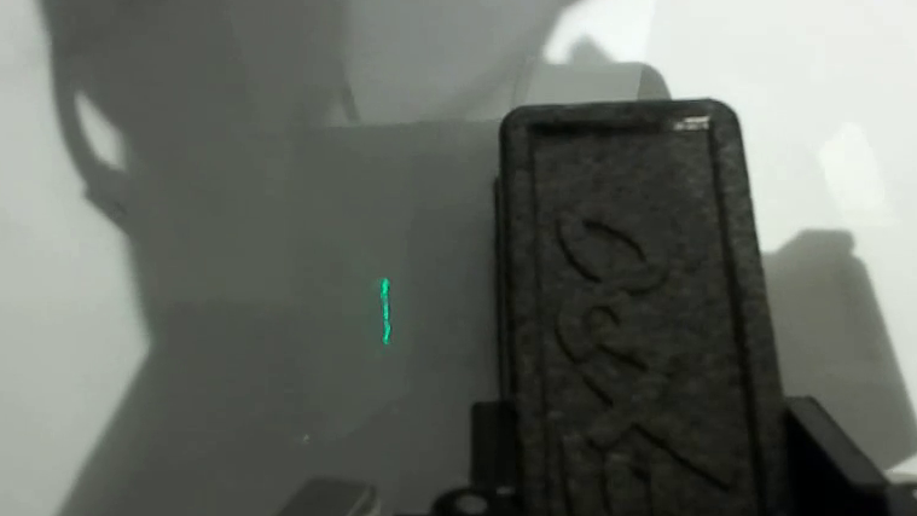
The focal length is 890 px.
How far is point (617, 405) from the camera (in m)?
0.152
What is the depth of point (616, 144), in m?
0.170
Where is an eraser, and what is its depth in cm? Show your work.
Position in the image: (634, 316)
Edges: (501, 392), (776, 358)
Size in the image = √((776 - 501)² + (392 - 358)²) = 277 px
Physical size ≈ 4.8 cm
Depth = focal length · physical size / size in the image = 890 · 4.8 / 277 = 15.4 cm
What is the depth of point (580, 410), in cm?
15.1
